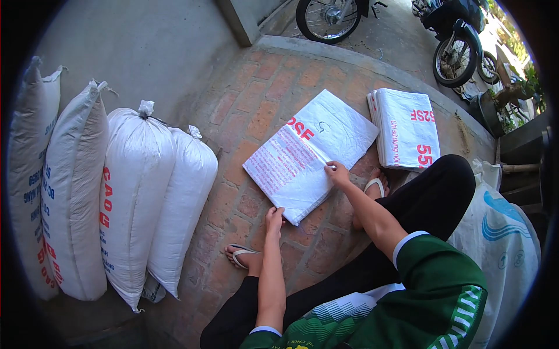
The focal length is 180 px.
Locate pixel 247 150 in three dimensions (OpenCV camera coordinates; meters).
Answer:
(-0.155, -0.104, 0.794)

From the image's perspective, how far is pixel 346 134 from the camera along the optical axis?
2.333 feet

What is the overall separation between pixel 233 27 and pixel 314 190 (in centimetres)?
101.4

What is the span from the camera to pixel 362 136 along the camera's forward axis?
695 millimetres

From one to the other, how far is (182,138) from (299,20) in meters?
1.06

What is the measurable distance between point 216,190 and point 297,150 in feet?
1.35

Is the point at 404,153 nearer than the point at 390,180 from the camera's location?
Yes

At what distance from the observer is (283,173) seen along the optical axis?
2.316 feet

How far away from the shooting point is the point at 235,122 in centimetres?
83.3

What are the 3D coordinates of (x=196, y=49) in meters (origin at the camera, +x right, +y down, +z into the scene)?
(-0.442, -0.641, 0.687)

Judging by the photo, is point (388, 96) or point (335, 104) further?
point (335, 104)

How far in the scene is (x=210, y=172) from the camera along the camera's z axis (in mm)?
627

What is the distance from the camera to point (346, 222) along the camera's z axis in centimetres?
66.0

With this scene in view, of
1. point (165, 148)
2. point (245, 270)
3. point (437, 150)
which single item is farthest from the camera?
point (245, 270)

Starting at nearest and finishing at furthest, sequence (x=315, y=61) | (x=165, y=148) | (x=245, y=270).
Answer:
(x=165, y=148) < (x=245, y=270) < (x=315, y=61)

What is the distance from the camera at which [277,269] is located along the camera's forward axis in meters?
0.47

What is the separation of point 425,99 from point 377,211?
581 mm

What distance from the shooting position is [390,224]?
0.34m

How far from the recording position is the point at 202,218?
784 mm

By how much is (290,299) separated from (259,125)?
0.76 metres

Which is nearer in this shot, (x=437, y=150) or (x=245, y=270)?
(x=437, y=150)

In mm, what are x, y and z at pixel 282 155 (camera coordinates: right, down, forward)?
(3, -69, 724)

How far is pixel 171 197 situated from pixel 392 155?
0.78 meters
